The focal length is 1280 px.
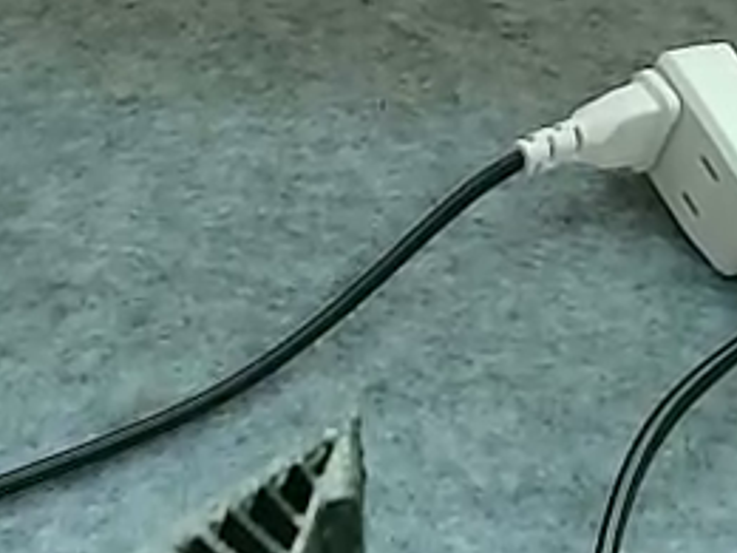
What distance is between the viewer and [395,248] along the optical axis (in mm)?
263

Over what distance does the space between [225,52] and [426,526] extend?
151mm

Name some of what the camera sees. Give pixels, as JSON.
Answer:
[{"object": "black cable", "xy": [610, 551]}]

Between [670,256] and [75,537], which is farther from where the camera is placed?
[670,256]

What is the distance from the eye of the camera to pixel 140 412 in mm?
237

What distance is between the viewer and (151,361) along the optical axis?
246 mm

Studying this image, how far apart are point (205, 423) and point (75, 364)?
0.028m

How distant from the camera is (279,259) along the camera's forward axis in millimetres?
271

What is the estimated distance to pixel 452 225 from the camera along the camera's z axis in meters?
0.285

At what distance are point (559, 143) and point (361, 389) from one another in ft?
0.235

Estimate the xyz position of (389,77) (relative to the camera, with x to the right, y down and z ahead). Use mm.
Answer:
(5, -50, 325)

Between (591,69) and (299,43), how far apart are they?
77 millimetres

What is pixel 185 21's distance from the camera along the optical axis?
1.097 feet

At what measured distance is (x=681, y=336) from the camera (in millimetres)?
265

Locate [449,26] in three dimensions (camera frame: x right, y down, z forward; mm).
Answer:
(22, -68, 346)

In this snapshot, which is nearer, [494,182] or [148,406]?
[148,406]

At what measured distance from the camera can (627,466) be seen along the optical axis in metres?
0.214
